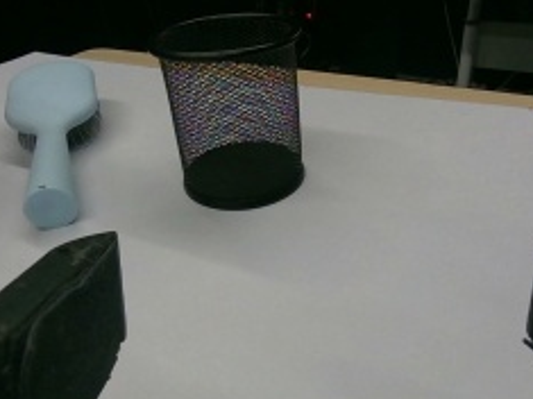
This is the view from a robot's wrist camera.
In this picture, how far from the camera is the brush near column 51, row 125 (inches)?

Looks like 14.4 inches.

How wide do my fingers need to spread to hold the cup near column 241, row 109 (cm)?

It measures about 7.6 centimetres.

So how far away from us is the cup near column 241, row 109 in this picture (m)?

The cup near column 241, row 109 sits about 0.274 metres away.

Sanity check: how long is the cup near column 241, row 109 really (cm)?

I'd say 12.6 centimetres.

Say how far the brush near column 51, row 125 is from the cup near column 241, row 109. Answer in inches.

About 6.9 inches, straight-line.

